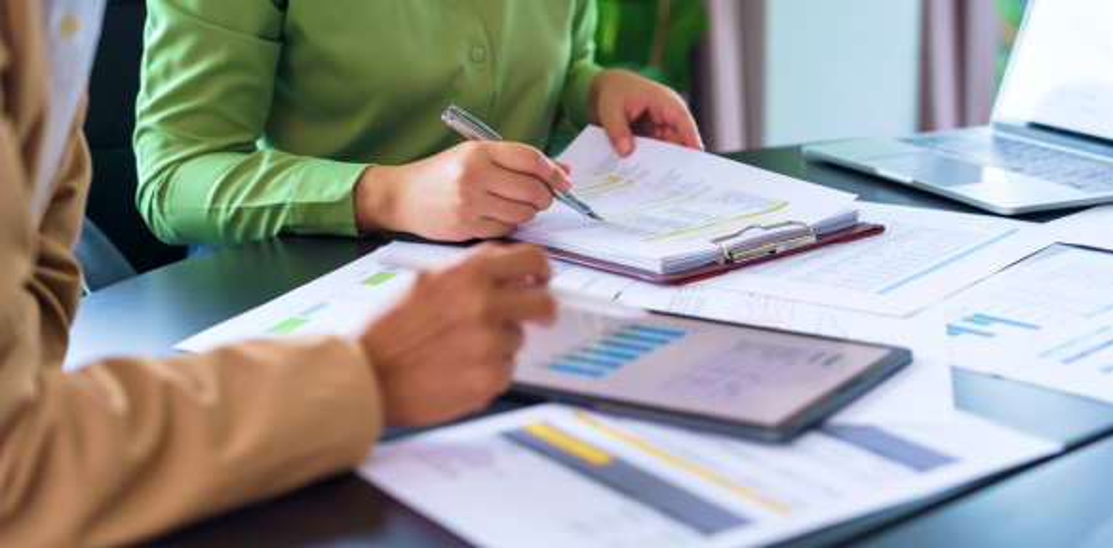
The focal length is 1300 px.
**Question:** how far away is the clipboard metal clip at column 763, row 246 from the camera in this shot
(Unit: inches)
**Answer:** 33.6 inches or so.

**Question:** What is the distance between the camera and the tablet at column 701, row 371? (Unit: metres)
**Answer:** It's 0.658 metres away.

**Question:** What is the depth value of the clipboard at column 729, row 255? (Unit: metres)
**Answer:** The clipboard at column 729, row 255 sits about 0.836 metres away.

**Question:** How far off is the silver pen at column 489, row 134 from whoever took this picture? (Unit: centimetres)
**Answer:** Approximately 94.0 centimetres.

